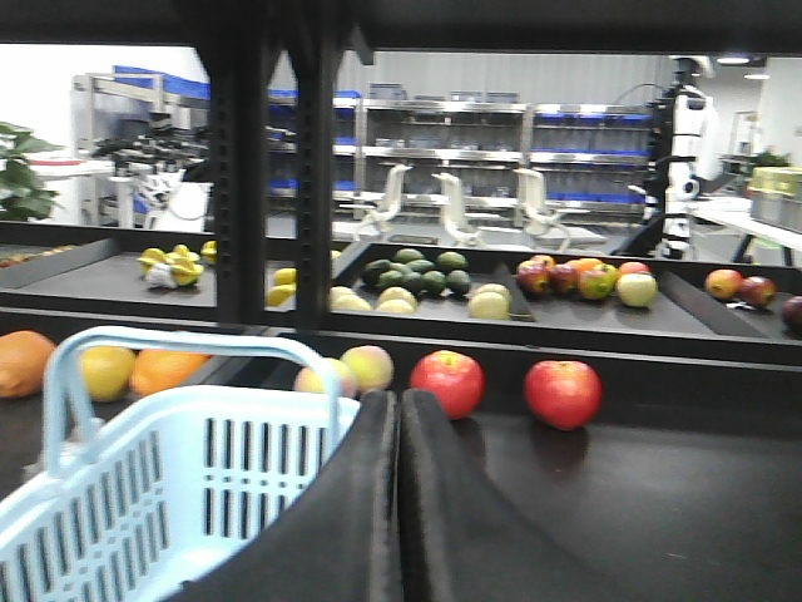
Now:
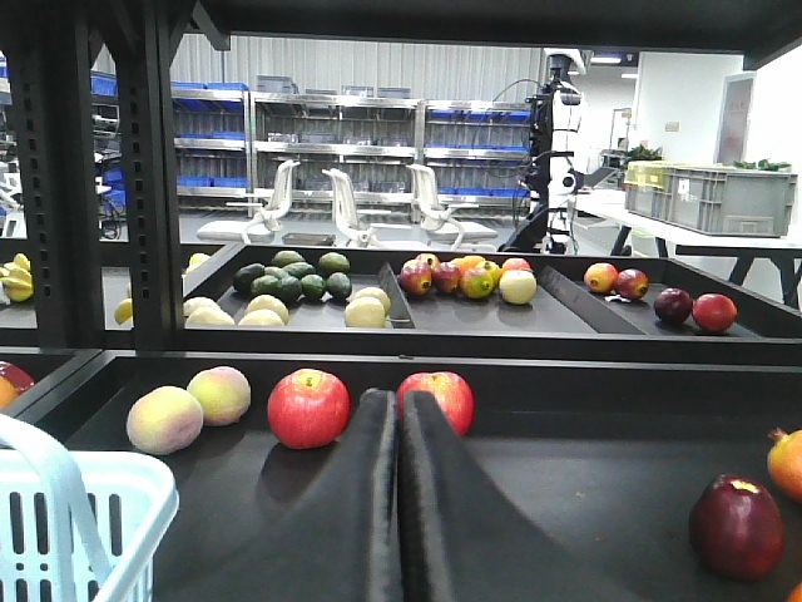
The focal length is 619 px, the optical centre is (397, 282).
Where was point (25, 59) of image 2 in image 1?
[222, 78]
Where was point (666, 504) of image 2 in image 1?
[790, 493]
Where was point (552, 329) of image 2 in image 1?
[673, 330]
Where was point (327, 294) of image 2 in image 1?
[447, 290]
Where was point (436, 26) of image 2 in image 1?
[567, 39]
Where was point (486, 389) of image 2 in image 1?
[609, 379]
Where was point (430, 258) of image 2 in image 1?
[546, 260]
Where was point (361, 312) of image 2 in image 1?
[485, 306]
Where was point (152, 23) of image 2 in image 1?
[323, 46]
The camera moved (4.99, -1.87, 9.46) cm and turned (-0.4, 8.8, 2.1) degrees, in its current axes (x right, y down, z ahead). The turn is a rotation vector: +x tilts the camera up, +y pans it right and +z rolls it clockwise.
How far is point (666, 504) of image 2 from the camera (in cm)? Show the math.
In image 1: (790, 493)
Lens distortion: small
Without the rotation = (790, 493) rotated by (0.4, -8.8, -2.1) degrees = (673, 460)
Shift in y = 460 − 504 = -44 px
Pixels from centre = 460 − 282 = 178 px
Depth = (focal length × move down − pixels from centre × move ahead) / shift = (619 × (-1.87) − 178 × 9.46) / (-44) = (-1157.53 − 1683.88) / (-44) = -2841.41 / (-44) = 64.6 cm
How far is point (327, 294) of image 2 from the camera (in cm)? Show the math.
In image 1: (447, 290)
Lens distortion: small
Without the rotation = (447, 290) rotated by (0.4, -8.8, -2.1) degrees = (352, 286)
Shift in x = 352 − 327 = 25 px
Pixels from centre = 352 − 397 = -45 px
Depth = (focal length × move right − pixels from centre × move ahead) / shift = (619 × 4.99 − (-45) × 9.46) / 25 = (3088.81 − (-425.7)) / 25 = 3514.51 / 25 = 140.6 cm
